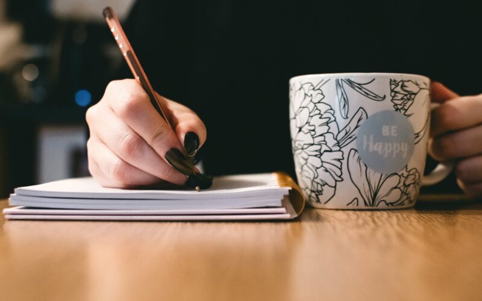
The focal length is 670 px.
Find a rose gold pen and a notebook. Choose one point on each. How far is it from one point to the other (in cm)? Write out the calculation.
Rose gold pen: pixel (137, 68), depth ≈ 45.1 cm
Notebook: pixel (160, 201), depth ≈ 42.5 cm
Difference across the image ≈ 8.9 cm
Depth difference = 45.1 − 42.5 = 2.6 cm
Straight-line distance = √(difference across the image² + depth difference²) = √(8.9² + 2.6²) = 9.3 cm
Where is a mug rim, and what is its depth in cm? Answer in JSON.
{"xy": [358, 74], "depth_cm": 44.4}
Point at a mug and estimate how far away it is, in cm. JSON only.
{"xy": [361, 139], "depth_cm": 44.5}
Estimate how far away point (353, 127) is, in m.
0.445
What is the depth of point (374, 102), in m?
0.442
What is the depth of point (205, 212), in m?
0.420
